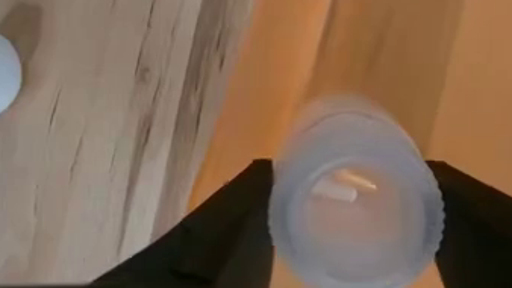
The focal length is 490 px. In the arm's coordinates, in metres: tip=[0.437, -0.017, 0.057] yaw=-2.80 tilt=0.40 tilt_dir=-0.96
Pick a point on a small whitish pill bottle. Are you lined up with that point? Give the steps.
Small whitish pill bottle: pixel (355, 199)
Going straight down, the gripper lands at: (355, 179)
Error right in the image ≈ 0.000 m
Error up in the image ≈ -0.001 m
Image right, in the arm's axes = (cos(yaw), sin(yaw)) = (cos(-2.80), sin(-2.80)) = (-0.942, -0.335)
Image up, in the arm's axes = (-sin(yaw), cos(yaw)) = (0.335, -0.942)
Move = error right × image right + error up × image up = 0.000 × (-0.942, -0.335) + (-0.001) × (0.335, -0.942) = (0.000, 0.001) m
Target = tip + move = (0.437, -0.017) + (0.000, 0.001) = (0.437, -0.016) m
Distance to move = √(0.000² + 0.001²) = 0.001 m
Lined up (within 0.02 m)? 0.001 < 0.02, so yes
